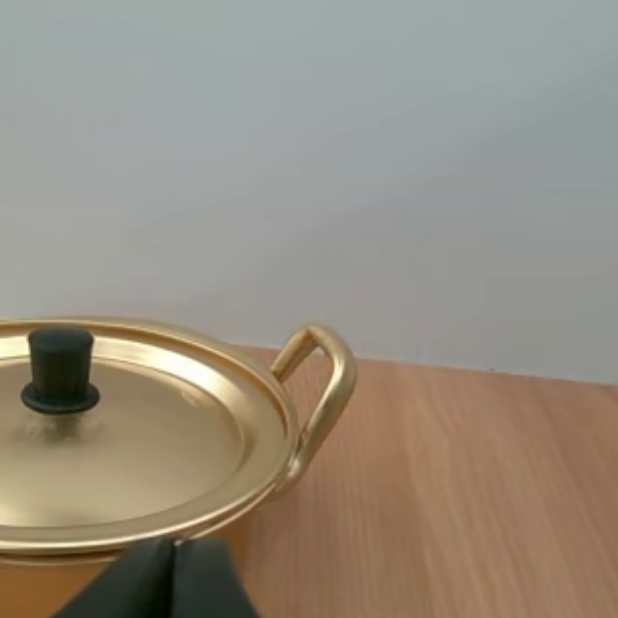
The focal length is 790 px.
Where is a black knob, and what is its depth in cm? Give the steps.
Location: (59, 369)
Edge pixels: (59, 327), (59, 414)
Apparent size = 414 − 327 = 87 px
Physical size ≈ 3.1 cm
Distance from the camera = focal length × physical size / apparent size = 790 × 3.1 / 87 = 28.1 cm
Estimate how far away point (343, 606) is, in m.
0.314
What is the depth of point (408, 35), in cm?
40.9
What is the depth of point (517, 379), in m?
0.497
